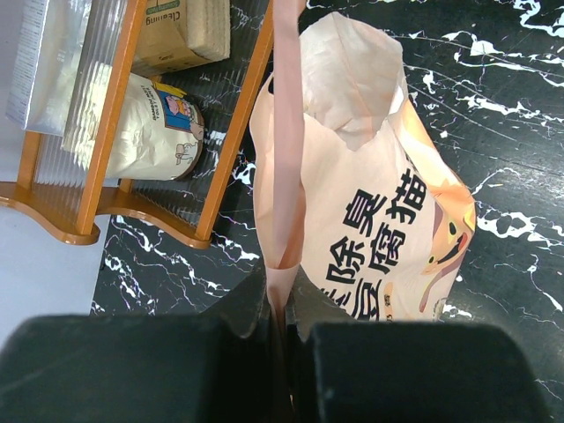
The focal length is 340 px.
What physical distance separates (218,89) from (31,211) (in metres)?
0.260

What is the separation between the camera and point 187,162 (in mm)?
429

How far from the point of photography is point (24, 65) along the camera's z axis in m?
0.323

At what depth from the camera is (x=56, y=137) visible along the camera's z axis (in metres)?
0.372

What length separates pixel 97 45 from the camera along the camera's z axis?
341 millimetres

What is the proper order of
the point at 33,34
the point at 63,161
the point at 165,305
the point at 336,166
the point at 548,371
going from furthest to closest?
the point at 165,305 > the point at 63,161 > the point at 33,34 > the point at 548,371 > the point at 336,166

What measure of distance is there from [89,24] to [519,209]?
0.440 meters

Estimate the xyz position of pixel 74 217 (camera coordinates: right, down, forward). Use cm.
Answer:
(-21.6, 0.3, 35.3)

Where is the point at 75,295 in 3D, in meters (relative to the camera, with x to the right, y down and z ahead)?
(-0.354, 0.138, 0.579)

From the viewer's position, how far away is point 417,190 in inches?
7.41

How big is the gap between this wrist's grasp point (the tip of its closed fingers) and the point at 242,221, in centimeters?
29.6

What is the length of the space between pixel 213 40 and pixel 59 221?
10.19 inches

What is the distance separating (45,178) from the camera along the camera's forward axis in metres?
0.387

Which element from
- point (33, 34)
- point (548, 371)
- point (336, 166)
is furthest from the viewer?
point (33, 34)

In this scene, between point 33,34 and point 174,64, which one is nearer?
point 33,34

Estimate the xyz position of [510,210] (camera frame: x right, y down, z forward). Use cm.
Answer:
(20.1, -0.4, 30.0)

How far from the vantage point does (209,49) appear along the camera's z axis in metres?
0.394

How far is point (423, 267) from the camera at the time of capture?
21.9cm

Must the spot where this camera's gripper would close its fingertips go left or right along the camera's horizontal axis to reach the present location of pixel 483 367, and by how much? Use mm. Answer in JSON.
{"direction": "right", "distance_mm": 20}

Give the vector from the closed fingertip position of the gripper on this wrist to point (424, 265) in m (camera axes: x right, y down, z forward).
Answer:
(0.092, 0.013, 0.070)

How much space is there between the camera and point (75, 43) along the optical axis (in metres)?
0.336

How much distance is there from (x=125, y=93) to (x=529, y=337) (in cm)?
43.7

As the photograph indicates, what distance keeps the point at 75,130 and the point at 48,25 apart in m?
0.097

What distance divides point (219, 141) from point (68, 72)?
0.180 metres

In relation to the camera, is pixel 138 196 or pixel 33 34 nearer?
pixel 33 34

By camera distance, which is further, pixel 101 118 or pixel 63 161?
pixel 63 161

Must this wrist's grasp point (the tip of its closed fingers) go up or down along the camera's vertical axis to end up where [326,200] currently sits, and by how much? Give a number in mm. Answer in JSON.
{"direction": "up", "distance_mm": 26}
